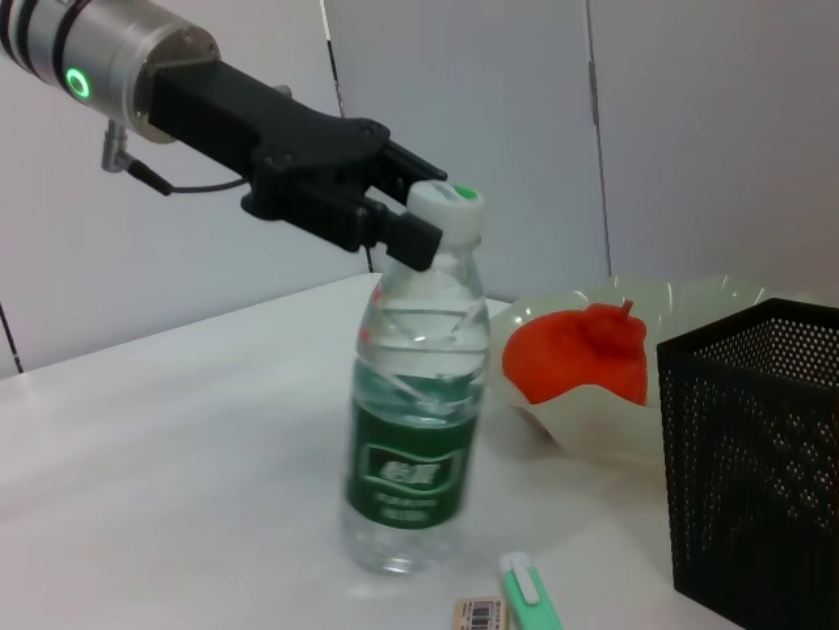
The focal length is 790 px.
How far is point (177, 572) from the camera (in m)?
0.40
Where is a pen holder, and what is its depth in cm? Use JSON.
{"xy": [750, 412], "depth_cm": 27.5}
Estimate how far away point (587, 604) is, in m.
0.34
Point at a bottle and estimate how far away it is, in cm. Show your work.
Position in the image: (424, 337)
Opposite edges: (354, 369), (484, 386)
Size in pixels = √((484 - 354)² + (386 - 369)²) = 131 px
True size ≈ 5.6 cm
Depth = focal length · true size / size in pixels = 790 · 5.6 / 131 = 33.8 cm
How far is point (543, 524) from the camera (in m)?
0.40
